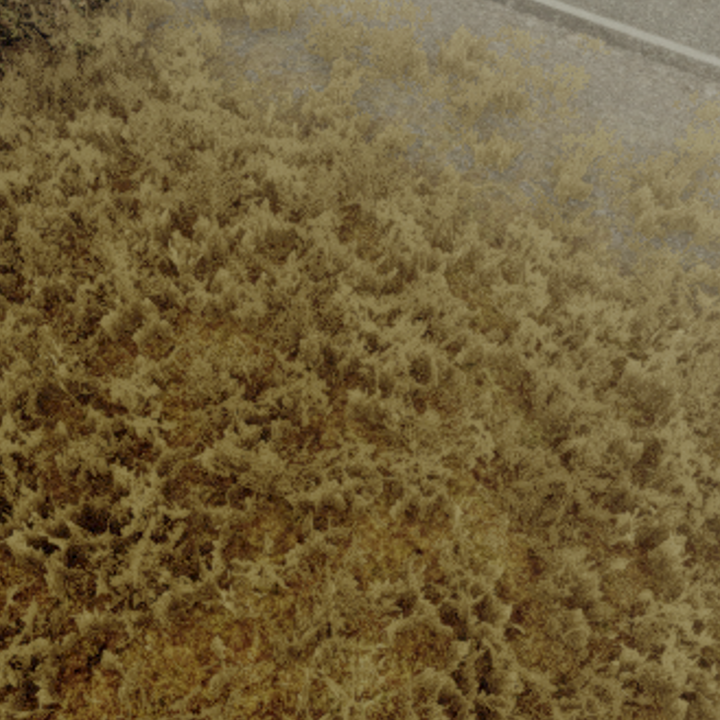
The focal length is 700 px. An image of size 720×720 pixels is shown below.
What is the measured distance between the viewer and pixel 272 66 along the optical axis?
25.9 ft

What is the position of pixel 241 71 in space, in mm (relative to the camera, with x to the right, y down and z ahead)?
(-1404, -3412, 7835)

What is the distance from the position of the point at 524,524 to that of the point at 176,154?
4.71m

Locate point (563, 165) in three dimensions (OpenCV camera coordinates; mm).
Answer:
(2078, -2048, 7281)

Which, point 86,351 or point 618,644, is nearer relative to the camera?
point 618,644

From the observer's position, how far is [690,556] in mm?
5095

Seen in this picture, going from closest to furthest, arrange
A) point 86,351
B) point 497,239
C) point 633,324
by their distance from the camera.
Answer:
point 86,351
point 633,324
point 497,239

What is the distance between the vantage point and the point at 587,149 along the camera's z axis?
7137 millimetres

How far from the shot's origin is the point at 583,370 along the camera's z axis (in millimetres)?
5711

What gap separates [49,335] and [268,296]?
5.46 ft

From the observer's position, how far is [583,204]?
7.24m

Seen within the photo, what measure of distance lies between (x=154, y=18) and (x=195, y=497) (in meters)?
6.38

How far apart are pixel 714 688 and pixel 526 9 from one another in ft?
26.3

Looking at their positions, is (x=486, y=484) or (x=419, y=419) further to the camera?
(x=486, y=484)

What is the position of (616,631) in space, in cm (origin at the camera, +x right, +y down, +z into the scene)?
(169, 179, 510)

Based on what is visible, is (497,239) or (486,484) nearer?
(486,484)

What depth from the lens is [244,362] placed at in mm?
5571

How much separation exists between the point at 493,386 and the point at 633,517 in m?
1.44

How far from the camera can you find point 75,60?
22.7ft

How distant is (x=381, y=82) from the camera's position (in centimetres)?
795

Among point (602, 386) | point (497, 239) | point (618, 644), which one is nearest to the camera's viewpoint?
point (618, 644)

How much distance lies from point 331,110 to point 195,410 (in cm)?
356

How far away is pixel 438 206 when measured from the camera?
256 inches
